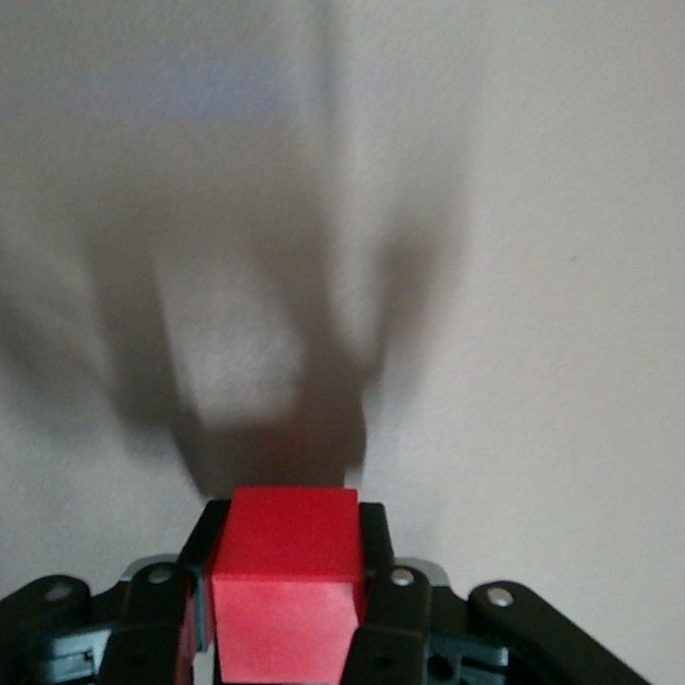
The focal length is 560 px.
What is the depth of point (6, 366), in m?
0.138
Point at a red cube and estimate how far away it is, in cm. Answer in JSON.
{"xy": [288, 564], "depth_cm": 12.6}
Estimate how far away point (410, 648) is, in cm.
8.8
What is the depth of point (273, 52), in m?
0.112
